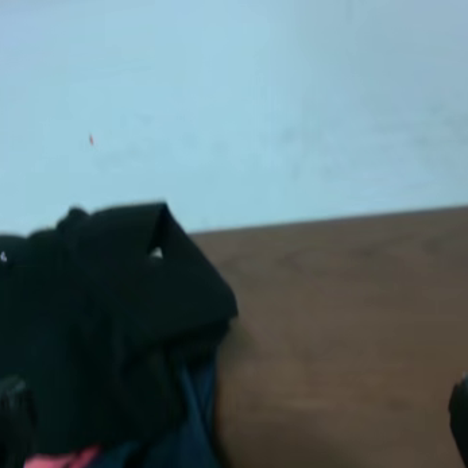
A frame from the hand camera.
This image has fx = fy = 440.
find the forward offset of the dark fabric at 177,460 from the fingertips along the approach axis
I need it in centimetres. Leave out the unit.
13.5
What is the two-direction offset between the gripper axis and the dark fabric at 177,460? I need it in centimetres.
left: 4.6, then down: 19.8
how far ahead of the gripper tips is the black fabric at 81,314 along its axis
I need it in centimetres. Leave out the unit.
17.4
is the black fabric at 81,314 left of the jaws
Reply YES or NO.
YES.
